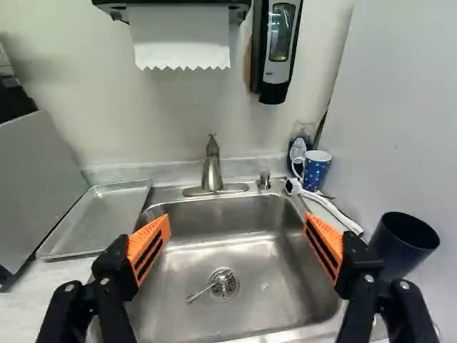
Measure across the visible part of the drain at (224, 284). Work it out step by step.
Real span ~ 8.1 cm
Edge pixels: (215, 284), (238, 284)
Span in the image = 238 - 215 = 23 px
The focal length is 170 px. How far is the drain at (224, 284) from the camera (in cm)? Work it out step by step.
Depth = focal length * real span / span in the image = 170 * 8.1 / 23 = 59.9 cm
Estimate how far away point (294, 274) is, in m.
0.570
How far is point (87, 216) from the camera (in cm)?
54.6
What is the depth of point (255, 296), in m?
0.549
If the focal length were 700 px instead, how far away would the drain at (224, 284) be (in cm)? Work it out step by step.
Depth = focal length * real span / span in the image = 700 * 8.1 / 23 = 246.5 cm
